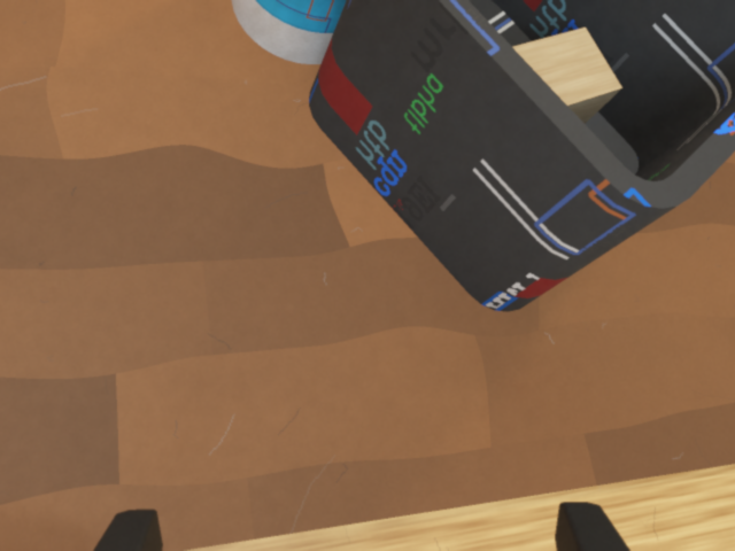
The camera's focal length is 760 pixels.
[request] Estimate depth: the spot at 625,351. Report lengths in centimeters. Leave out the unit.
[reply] 22.8
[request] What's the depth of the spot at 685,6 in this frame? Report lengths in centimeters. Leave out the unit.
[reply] 21.2
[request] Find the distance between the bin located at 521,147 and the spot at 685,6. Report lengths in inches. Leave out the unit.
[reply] 3.3
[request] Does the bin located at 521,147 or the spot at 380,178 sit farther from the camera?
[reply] spot at 380,178
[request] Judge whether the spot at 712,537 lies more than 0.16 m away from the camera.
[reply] Yes.
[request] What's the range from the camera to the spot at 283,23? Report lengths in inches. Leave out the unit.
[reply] 8.5
